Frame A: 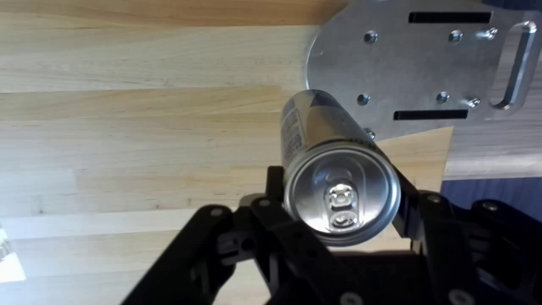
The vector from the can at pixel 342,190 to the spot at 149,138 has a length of 12 in.
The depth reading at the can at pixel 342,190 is 6 in.
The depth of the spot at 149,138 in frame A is 15 in.
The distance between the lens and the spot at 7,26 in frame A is 13 in.
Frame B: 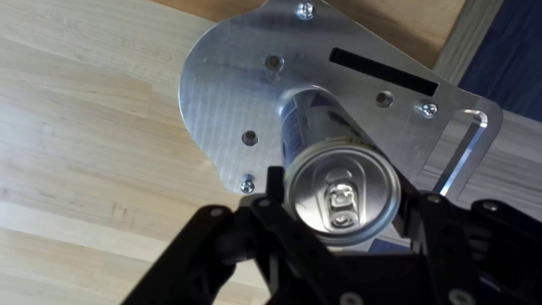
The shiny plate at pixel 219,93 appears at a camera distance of 10 in.
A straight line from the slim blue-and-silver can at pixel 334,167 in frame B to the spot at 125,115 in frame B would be 9 in long.
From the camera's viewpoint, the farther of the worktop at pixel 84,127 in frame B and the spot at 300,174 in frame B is the worktop at pixel 84,127 in frame B.
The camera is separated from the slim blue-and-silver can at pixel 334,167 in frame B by 6 in.
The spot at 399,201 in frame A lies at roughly 5 in from the camera.
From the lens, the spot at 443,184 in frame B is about 12 in away.
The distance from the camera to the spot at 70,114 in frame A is 15 in.
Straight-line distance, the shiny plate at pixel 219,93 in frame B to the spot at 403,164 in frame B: 7 in.
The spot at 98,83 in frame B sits 11 in from the camera.
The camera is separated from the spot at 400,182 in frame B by 6 in.
